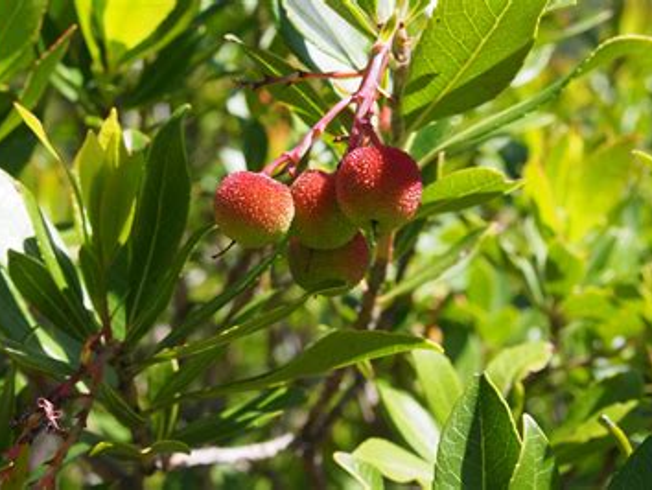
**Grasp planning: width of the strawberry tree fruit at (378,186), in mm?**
18 mm.

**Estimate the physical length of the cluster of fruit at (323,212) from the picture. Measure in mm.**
42 mm.

